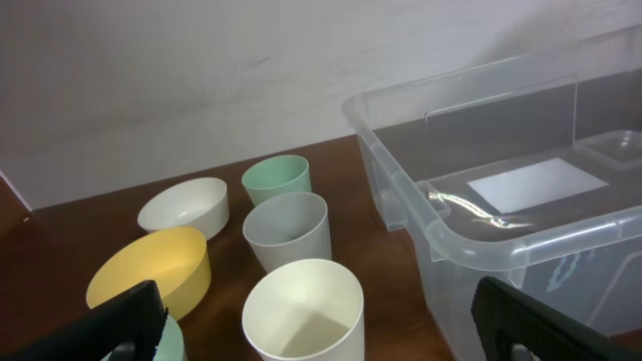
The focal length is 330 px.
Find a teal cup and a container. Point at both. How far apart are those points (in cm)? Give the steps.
Teal cup: at (277, 175), depth ≈ 39.9 cm
Container: at (500, 143), depth ≈ 41.8 cm
Offset across the image ≈ 28.7 cm
Depth offset = 41.8 - 39.9 = 1.9 cm
Distance = sqrt(offset across the image^2 + depth offset^2) = sqrt(28.7^2 + 1.9^2) = 28.8 cm
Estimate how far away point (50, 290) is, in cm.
40.5
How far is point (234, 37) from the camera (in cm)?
53.1
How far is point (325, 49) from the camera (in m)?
0.55
